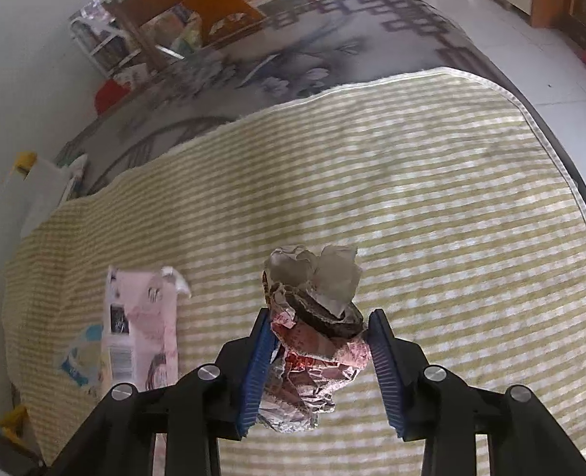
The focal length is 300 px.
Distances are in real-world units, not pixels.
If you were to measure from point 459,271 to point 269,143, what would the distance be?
19.5 cm

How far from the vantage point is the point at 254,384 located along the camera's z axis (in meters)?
0.080

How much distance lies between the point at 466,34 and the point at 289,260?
37.4 cm

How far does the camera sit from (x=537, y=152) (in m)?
0.166

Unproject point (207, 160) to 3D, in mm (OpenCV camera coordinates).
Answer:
(-89, -79, 291)

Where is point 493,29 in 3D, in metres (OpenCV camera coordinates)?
(1.305, -1.444, 1.269)

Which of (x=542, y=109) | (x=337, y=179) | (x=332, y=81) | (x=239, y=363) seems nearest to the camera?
(x=239, y=363)

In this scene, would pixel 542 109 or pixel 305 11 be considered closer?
pixel 305 11

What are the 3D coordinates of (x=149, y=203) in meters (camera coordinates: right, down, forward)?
(-0.160, -0.039, 0.300)

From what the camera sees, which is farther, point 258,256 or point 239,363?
point 258,256

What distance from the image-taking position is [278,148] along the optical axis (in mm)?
259

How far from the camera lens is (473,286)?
153mm

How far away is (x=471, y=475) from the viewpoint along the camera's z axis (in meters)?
0.035

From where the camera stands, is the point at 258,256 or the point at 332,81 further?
the point at 332,81

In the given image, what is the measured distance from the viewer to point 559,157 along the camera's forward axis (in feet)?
0.521

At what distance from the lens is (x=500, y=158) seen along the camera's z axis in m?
0.177

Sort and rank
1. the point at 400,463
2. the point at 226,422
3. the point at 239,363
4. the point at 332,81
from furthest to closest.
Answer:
the point at 332,81
the point at 400,463
the point at 239,363
the point at 226,422

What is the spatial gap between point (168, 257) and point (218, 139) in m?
0.135

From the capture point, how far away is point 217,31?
1.603 ft

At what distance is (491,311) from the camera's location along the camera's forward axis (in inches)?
5.63

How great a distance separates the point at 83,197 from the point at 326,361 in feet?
1.464

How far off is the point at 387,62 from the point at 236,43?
0.296m

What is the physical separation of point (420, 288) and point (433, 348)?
0.038 metres
